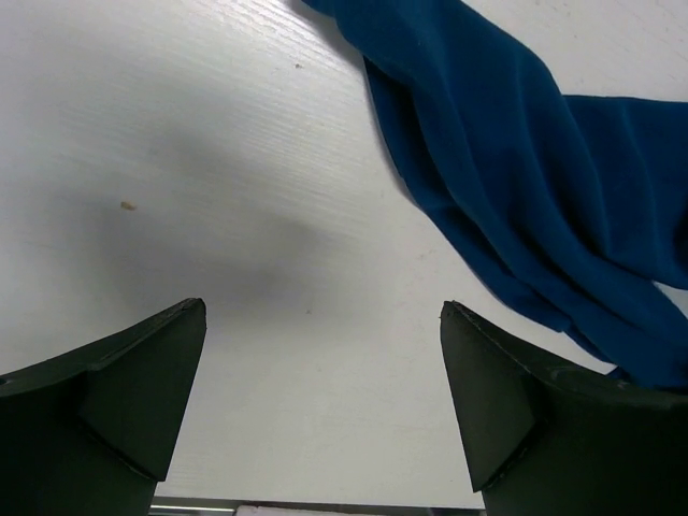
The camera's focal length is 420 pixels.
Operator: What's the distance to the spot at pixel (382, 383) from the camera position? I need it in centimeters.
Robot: It's 28.9 cm away.
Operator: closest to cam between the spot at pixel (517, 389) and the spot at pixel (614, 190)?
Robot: Going with the spot at pixel (517, 389).
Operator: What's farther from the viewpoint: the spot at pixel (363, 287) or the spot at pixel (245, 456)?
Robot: The spot at pixel (245, 456) lies farther out.
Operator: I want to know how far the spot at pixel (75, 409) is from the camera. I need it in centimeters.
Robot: 7.8 cm from the camera.
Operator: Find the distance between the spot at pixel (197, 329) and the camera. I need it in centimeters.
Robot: Maybe 14.3 cm.
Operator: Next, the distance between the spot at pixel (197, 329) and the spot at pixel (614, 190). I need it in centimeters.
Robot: Estimated: 24.5 cm.
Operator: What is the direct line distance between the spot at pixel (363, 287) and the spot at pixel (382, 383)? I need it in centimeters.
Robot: roughly 8.1 cm
